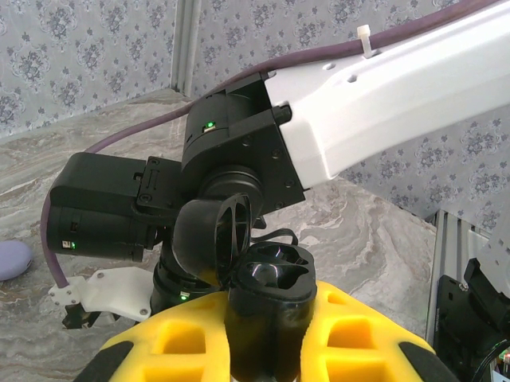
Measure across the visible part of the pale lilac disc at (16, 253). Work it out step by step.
True size ≈ 4.3 cm
Opposite edges: (16, 240), (16, 276)
Size in the image = 276 - 240 = 36 px
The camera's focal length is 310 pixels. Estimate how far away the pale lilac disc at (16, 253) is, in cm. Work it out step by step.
Distance = focal length * true size / size in the image = 310 * 4.3 / 36 = 37.0 cm
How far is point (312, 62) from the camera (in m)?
0.17
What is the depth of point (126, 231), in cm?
18.8
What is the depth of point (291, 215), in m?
0.55
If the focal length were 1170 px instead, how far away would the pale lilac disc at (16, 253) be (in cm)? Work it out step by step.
Distance = focal length * true size / size in the image = 1170 * 4.3 / 36 = 139.8 cm
